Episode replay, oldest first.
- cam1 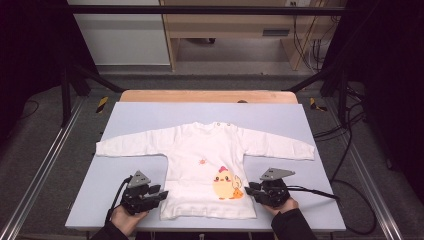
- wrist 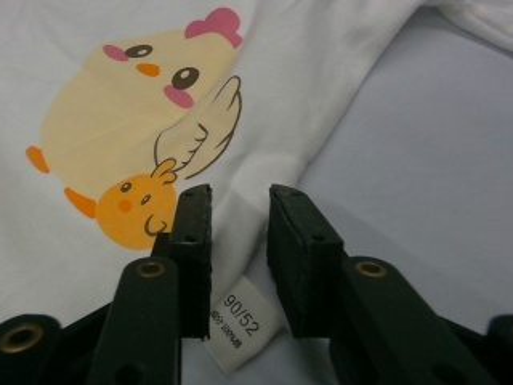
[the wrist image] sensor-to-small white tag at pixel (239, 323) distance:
4 inches
